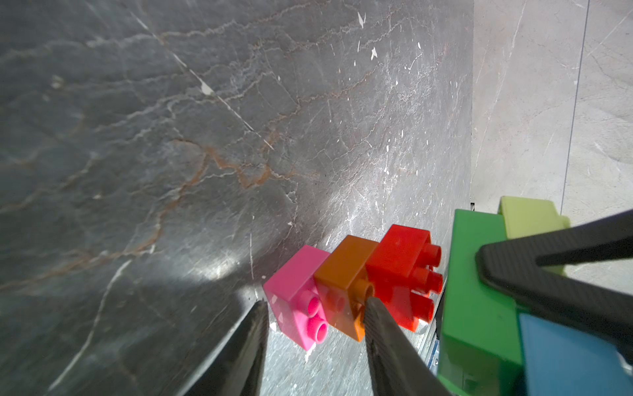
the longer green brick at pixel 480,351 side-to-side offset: Right 0.046 m
